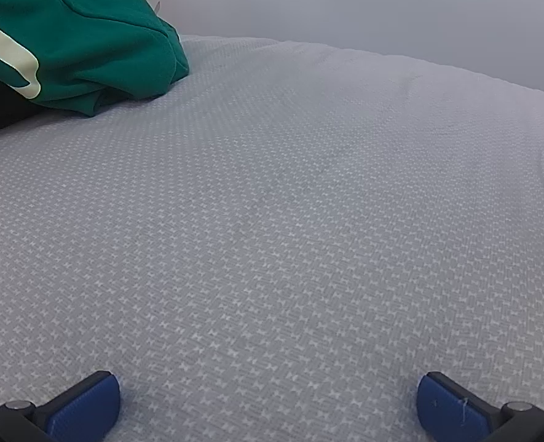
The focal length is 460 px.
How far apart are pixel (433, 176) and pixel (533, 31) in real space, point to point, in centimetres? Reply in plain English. About 123.6 cm, straight-line.
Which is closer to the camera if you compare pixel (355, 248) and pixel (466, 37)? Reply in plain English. Should be pixel (355, 248).
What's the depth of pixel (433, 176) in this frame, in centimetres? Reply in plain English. Maybe 26.2 cm.
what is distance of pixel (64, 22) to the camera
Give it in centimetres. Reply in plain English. That's 38.4 cm.
